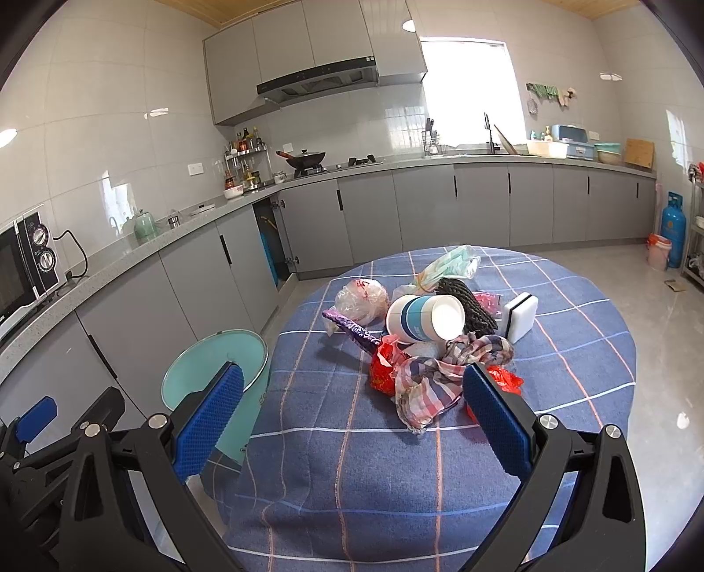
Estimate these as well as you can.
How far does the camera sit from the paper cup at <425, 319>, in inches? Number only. 11.7
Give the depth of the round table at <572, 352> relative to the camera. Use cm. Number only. 26.7
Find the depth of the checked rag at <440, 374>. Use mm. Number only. 275
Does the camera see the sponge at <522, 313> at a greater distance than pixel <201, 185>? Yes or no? No
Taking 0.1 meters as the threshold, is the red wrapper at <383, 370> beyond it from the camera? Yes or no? Yes
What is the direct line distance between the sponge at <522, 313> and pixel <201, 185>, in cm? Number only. 213.9
